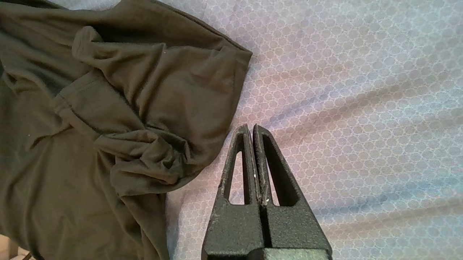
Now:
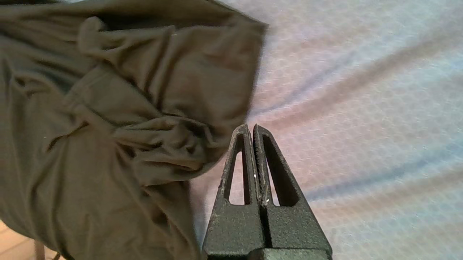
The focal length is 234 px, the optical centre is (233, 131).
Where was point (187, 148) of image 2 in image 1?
[164, 163]
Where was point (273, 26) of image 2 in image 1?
[257, 55]
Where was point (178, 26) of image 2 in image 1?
[169, 44]
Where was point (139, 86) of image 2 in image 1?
[127, 97]
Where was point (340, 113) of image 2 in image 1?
[313, 142]
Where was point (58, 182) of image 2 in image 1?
[36, 181]
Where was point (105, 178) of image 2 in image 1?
[84, 182]
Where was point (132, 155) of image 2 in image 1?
[113, 162]
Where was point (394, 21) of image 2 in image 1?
[366, 63]
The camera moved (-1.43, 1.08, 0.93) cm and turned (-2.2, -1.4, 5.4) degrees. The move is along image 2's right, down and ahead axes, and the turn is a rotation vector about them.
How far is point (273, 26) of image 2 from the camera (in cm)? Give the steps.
Same point in image 1: (257, 55)
Lens distortion: small
Corrected for the turn = (257, 55) rotated by (2.2, 1.4, -5.4) degrees = (255, 43)
Shift in x = 255 - 273 = -18 px
Pixels from centre = 255 - 233 = 22 px
Depth = (focal length × move right - pixels from centre × move ahead) / shift = (234 × (-1.43) - 22 × 0.93) / (-18) = (-334.62 - 20.46) / (-18) = -355.08 / (-18) = 19.7 cm
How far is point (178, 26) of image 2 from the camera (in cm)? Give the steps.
Same point in image 1: (169, 44)
Lens distortion: small
Corrected for the turn = (169, 44) rotated by (2.2, 1.4, -5.4) degrees = (166, 41)
Shift in y = 41 - 26 = 15 px
Pixels from centre = 41 - 131 = -90 px
Depth = (focal length × move down - pixels from centre × move ahead) / shift = (234 × 1.08 - (-90) × 0.93) / 15 = (252.72 - (-83.7)) / 15 = 336.42 / 15 = 22.4 cm
